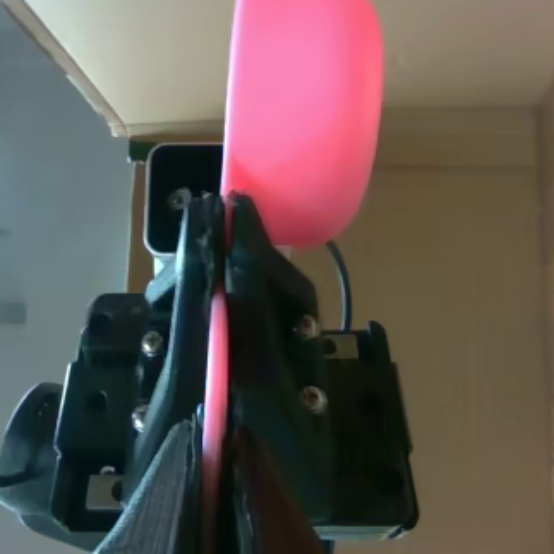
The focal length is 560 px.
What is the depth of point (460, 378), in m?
0.898
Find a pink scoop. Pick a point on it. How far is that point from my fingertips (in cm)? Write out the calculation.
Where the fingertips would meet: pixel (214, 449), depth ≈ 9.5 cm
Pink scoop: pixel (307, 54), depth ≈ 11.2 cm
Forward = object depth - fingertip depth = 11.2 - 9.5 = 1.7 cm
Right of the fingertips ≈ 1.9 cm
Down from the fingertips ≈ -7.3 cm
Distance = √(forward² + right² + down²) = √(1.7² + 1.9² + (-7.3)²) = 7.7 cm
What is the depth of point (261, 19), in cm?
11.4
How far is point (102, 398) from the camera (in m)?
0.164
